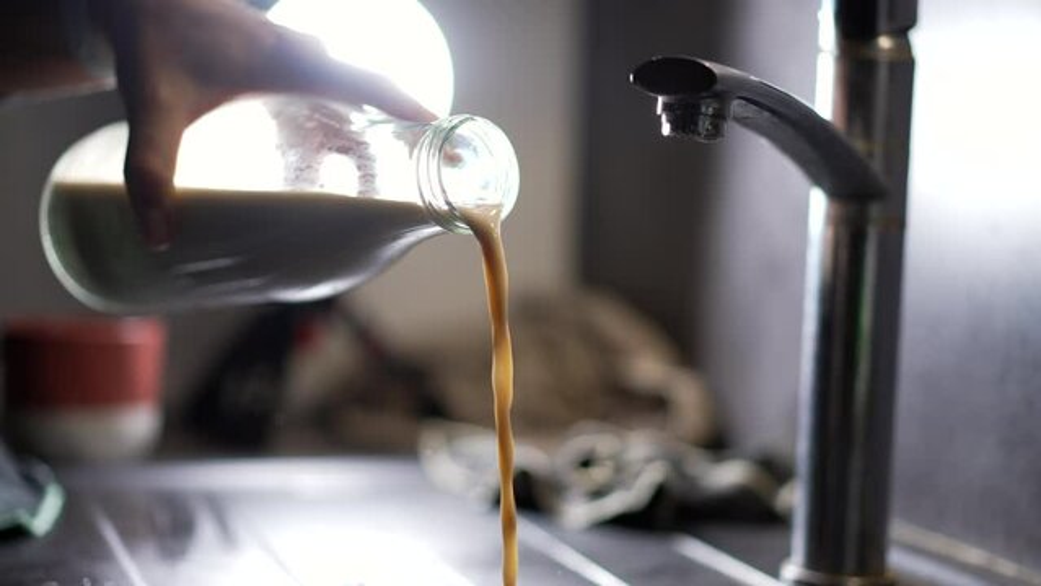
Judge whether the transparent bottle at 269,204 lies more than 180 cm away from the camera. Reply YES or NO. NO
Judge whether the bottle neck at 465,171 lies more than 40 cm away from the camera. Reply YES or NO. YES
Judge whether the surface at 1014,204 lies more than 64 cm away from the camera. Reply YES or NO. YES
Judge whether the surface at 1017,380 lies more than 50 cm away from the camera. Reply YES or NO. YES
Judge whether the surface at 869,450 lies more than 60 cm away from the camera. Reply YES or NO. YES
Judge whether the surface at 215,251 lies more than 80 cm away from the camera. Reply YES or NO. YES
